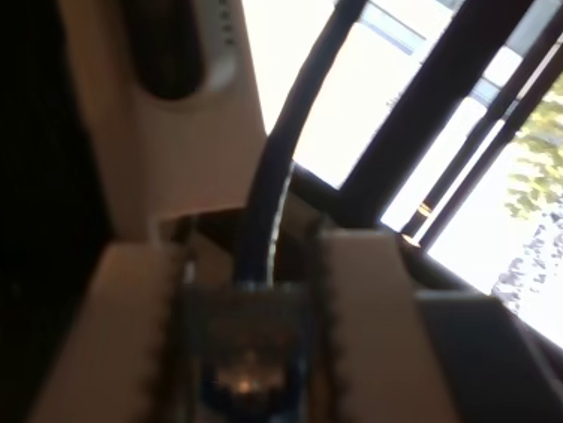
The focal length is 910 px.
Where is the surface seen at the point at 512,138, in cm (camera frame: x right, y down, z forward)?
(65.4, -20.4, 261.9)

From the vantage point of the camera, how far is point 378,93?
319.4 centimetres

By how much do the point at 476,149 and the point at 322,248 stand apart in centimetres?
262.6

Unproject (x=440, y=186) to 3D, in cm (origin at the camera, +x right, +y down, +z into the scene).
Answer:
(47.1, -7.2, 271.2)

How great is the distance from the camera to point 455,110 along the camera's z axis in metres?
2.515

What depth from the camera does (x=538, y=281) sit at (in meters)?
3.203

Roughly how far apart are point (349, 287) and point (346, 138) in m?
3.092

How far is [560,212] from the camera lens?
3.182m

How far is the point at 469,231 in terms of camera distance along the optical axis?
294.2 centimetres

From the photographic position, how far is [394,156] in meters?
2.564

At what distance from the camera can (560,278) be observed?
126.41 inches

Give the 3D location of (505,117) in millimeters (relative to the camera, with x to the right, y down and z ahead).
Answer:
(634, -263, 2627)

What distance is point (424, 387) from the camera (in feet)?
0.278

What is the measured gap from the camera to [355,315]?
97 mm
